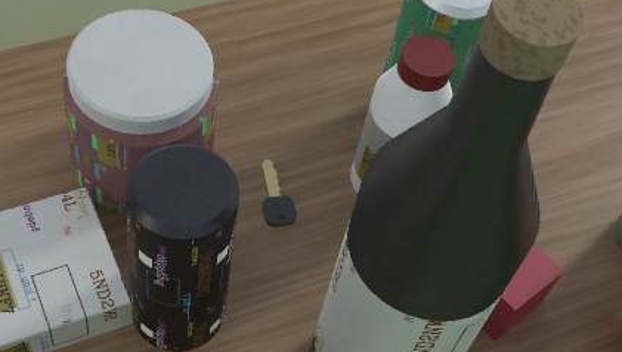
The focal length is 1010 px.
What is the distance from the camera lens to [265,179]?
25.02 inches

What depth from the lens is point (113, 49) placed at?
0.555 meters

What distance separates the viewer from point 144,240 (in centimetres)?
46.9

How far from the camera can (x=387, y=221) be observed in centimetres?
40.0

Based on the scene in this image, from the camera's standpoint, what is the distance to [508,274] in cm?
41.0

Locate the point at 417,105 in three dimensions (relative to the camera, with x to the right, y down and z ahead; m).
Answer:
(0.059, -0.039, 0.559)

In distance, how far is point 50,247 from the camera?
56.0 centimetres

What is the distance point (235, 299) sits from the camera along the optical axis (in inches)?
23.17

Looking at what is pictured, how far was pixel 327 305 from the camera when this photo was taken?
1.629 ft

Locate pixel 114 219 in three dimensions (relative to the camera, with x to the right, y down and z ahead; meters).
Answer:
(-0.119, 0.026, 0.608)

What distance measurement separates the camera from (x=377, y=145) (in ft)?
1.942
